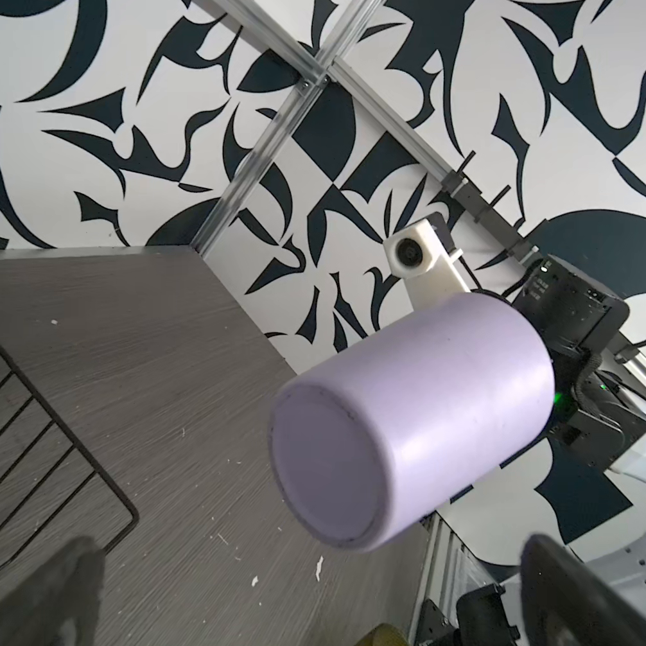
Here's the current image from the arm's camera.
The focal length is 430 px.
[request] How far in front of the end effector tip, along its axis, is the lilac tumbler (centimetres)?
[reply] 6.0 cm
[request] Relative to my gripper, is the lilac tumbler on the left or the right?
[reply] right
